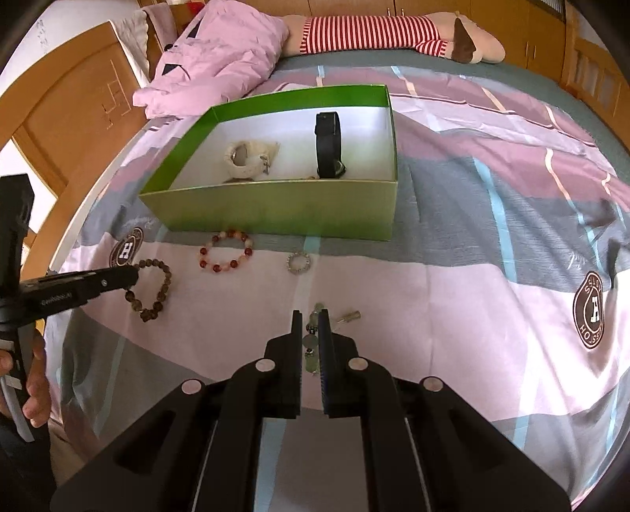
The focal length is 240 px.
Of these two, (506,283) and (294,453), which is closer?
(294,453)

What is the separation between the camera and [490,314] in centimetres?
15.6

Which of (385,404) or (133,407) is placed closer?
(385,404)

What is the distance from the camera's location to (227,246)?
0.245 metres

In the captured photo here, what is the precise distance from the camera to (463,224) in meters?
0.204

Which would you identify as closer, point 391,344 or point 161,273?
point 391,344

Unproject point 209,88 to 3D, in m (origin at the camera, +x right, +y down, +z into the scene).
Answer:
(-0.236, -0.386, 0.424)

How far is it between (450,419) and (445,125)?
1.232ft

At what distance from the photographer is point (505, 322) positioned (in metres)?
0.149

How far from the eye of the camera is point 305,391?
0.523ft

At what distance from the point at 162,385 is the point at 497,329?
0.301 metres

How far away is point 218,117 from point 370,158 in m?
0.257

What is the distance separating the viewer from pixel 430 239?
204 mm

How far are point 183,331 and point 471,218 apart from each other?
307 millimetres

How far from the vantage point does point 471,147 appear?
0.824ft

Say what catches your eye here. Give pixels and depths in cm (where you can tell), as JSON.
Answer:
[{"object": "pink pillow", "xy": [221, 59], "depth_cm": 43.9}, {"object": "striped plush toy", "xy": [374, 29]}, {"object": "silver charm bracelet", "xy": [312, 335]}]

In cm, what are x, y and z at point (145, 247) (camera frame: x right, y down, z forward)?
(-22.7, -1.3, 27.5)

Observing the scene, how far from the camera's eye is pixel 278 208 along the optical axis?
203mm
